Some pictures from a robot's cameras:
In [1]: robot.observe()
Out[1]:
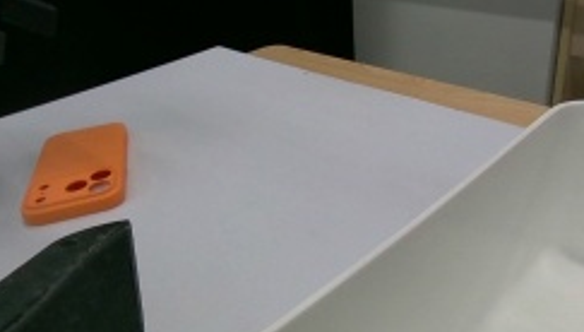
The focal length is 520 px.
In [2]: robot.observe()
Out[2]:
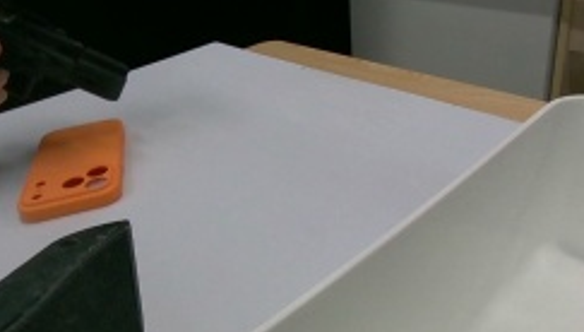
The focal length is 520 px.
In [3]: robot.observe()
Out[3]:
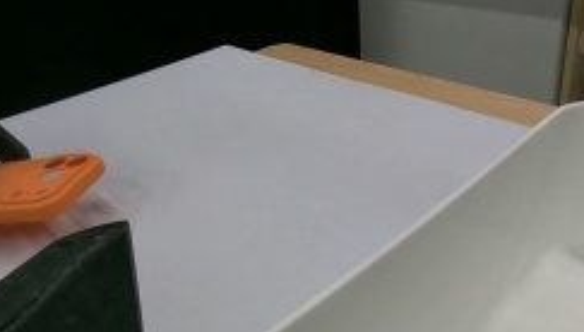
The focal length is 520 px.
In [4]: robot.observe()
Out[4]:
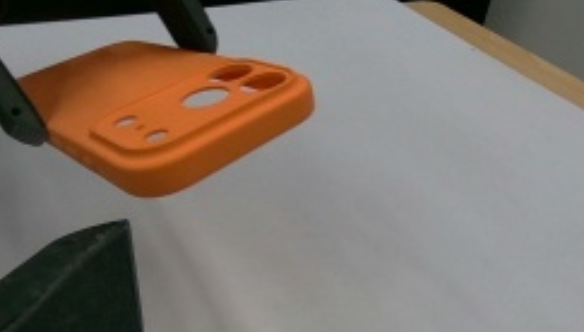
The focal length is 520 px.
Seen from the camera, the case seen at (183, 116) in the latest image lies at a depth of 6.8 inches.
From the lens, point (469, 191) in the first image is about 8.0 inches away.
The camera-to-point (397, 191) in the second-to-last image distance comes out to 14.9 inches.
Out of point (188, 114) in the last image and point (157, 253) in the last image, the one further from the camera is point (157, 253) in the last image.
